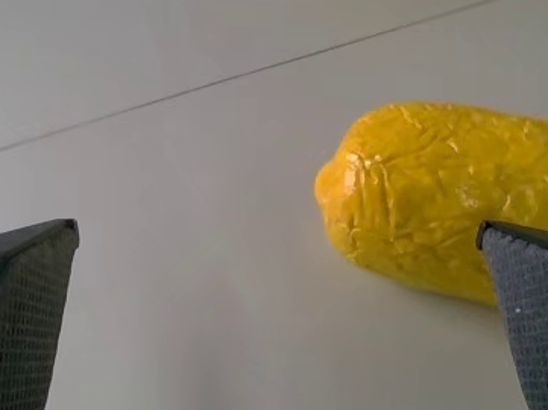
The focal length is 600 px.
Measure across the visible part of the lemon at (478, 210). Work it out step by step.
True size ≈ 4.9 cm
Edges: (459, 297), (500, 112)
Size in the image = √((500 - 459)² + (297 - 112)²) = 189 px
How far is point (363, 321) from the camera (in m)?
0.17
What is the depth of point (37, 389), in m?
0.08
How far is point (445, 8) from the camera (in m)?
0.27
